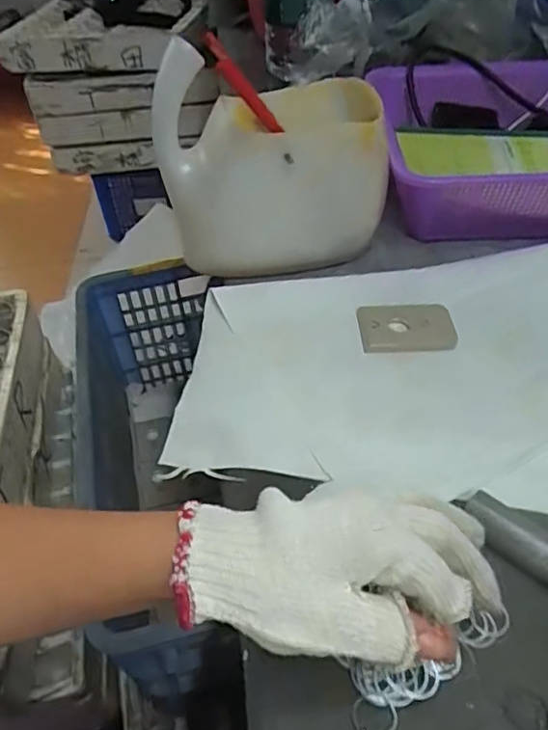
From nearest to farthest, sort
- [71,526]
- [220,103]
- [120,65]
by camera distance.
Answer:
[71,526] < [220,103] < [120,65]

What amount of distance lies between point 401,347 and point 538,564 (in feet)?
0.636

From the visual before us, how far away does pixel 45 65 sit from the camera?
1354 millimetres

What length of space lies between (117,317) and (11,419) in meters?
0.229

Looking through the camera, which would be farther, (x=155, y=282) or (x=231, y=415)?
(x=155, y=282)

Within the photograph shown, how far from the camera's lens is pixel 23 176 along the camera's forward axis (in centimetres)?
205.8

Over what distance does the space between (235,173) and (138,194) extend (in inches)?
49.50

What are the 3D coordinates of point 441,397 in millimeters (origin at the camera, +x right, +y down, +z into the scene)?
(128, 25, 444)

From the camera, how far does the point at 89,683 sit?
60.8 cm

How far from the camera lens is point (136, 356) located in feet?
2.849

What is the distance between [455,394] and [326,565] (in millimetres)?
229

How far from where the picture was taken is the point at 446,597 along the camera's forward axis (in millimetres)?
269

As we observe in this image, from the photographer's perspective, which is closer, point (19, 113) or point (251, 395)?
point (251, 395)

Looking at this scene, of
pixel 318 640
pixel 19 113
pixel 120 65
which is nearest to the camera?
pixel 318 640

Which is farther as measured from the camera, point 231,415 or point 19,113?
point 19,113

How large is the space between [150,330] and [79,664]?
433mm

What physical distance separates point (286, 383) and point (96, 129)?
4.396 ft

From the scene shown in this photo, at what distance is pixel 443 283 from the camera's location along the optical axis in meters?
0.523

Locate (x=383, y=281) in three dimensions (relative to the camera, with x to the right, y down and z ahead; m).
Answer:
(0.100, -0.077, 0.523)

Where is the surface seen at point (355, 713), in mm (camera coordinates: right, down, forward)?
(42, 179, 305)

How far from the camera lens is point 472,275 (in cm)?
52.5

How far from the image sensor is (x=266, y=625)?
25.7 centimetres

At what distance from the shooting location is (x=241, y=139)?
0.445 m
